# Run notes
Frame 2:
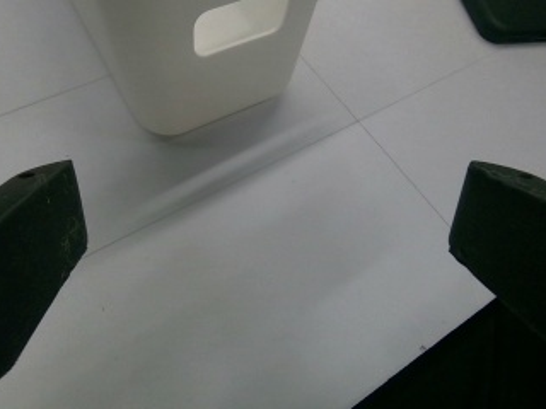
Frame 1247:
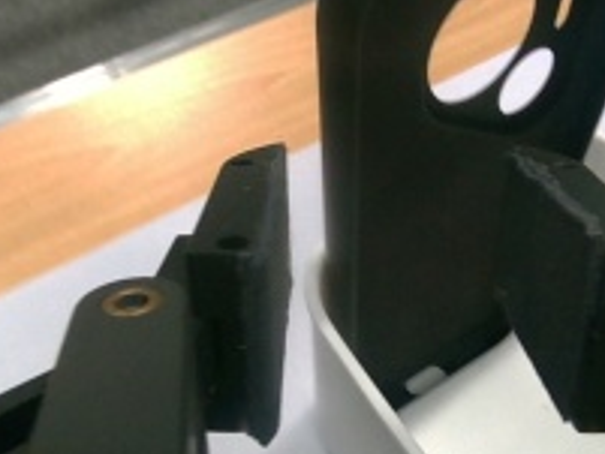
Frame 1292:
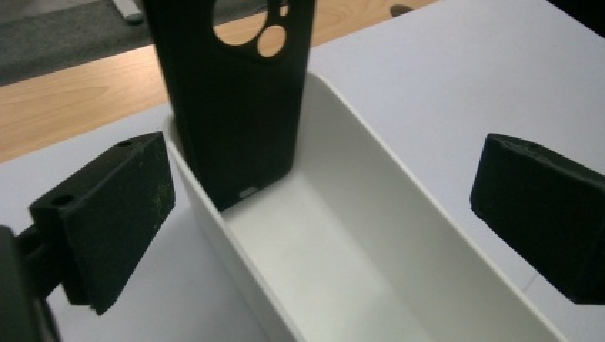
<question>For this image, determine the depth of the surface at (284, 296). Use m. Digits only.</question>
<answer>0.204</answer>
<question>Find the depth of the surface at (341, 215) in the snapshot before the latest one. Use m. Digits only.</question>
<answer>0.134</answer>
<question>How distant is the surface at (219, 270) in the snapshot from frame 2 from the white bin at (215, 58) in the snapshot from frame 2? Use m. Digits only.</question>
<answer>0.089</answer>
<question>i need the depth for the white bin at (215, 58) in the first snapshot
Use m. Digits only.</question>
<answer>0.149</answer>
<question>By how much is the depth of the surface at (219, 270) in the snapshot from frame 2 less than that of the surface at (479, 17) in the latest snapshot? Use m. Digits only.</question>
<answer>0.287</answer>
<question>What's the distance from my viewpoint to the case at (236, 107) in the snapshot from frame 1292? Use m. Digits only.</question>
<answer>0.165</answer>
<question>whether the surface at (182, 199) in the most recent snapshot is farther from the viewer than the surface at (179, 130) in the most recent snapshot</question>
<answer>yep</answer>
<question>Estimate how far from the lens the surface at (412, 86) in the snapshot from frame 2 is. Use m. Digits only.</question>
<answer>0.227</answer>
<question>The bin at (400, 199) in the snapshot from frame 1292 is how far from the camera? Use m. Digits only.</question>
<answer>0.173</answer>
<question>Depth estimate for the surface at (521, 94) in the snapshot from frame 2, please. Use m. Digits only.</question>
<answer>0.235</answer>
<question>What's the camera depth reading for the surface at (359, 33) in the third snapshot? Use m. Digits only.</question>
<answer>0.374</answer>
